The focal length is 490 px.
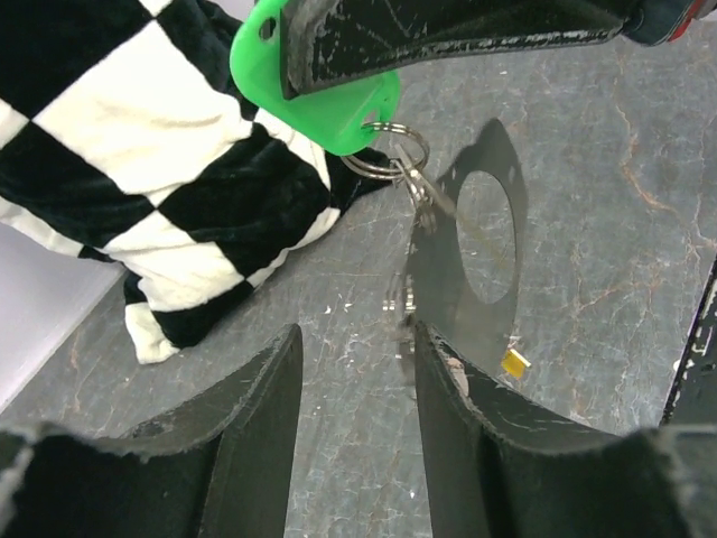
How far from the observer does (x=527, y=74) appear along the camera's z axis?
0.71 meters

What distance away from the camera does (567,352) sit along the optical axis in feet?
1.53

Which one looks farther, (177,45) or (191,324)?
(191,324)

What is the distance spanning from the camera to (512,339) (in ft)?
1.61

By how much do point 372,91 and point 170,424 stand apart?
0.241ft

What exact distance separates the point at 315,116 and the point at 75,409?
0.66 meters

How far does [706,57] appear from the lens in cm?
62.0

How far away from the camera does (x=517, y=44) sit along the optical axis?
0.10 metres

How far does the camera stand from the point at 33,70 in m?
0.42

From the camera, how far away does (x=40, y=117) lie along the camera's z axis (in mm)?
443

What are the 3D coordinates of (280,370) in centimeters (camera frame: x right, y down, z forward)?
(-1.7, 2.2, 10.7)

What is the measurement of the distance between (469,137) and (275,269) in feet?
1.06

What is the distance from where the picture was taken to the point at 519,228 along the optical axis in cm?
55.9

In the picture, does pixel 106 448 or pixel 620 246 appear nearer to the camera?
pixel 106 448

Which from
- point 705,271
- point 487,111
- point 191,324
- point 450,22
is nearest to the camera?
point 450,22

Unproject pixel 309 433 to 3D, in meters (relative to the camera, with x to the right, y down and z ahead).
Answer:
(-0.050, 0.170, 0.500)

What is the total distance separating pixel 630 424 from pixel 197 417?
1.439 feet
